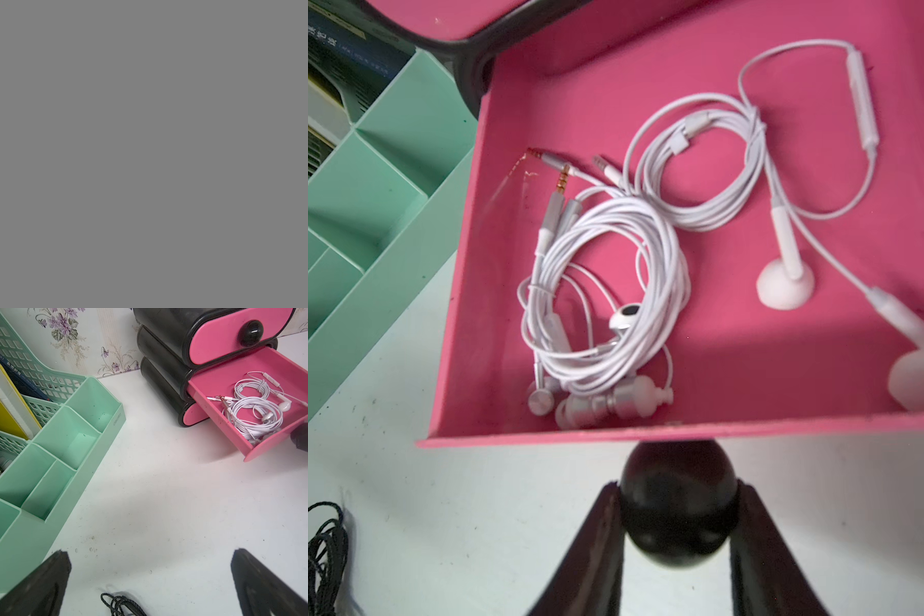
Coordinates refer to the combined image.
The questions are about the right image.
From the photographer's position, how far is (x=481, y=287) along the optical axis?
0.152 metres

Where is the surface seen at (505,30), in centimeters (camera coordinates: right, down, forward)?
(-3.9, -9.4, 13.4)

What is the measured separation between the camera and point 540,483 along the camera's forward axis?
0.212 meters

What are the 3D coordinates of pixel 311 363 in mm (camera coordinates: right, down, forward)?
(-261, 45, 350)

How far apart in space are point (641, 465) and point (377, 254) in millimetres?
358

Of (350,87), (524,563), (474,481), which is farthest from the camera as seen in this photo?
(350,87)

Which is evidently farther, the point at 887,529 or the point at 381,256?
the point at 381,256

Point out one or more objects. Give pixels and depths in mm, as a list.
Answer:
- white earphones [612, 286]: 143 mm

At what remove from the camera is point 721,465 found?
85 millimetres

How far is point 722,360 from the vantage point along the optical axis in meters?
0.117

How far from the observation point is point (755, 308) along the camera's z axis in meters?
0.112

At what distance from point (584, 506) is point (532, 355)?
90 millimetres

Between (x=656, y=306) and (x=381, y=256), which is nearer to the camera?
(x=656, y=306)

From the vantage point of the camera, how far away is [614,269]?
0.144m

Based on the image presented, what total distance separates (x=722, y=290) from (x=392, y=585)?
280mm

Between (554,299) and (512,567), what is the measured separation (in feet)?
0.489

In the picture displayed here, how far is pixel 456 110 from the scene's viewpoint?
34.9 centimetres

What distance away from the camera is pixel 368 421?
0.328 metres
